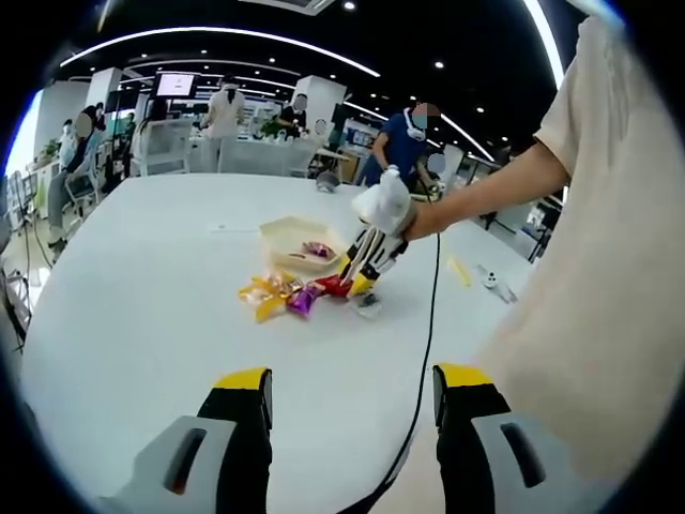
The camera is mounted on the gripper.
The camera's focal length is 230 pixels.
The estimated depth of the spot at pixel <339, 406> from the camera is 0.239m.
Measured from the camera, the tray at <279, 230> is 0.553m away.
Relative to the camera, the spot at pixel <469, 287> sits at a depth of 0.624m.
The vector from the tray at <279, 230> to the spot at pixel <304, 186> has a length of 0.543m.
